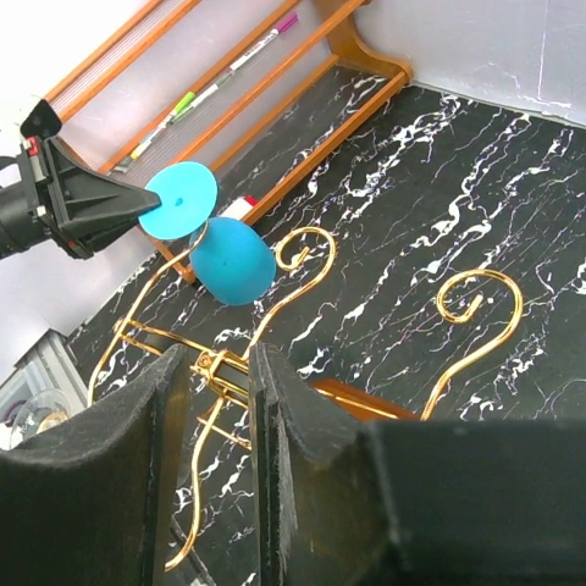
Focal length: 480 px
how far is the hand from the blue cup at (232,261) at the finger tips
Tell me briefly.
Answer: My estimate: 33.1 cm.
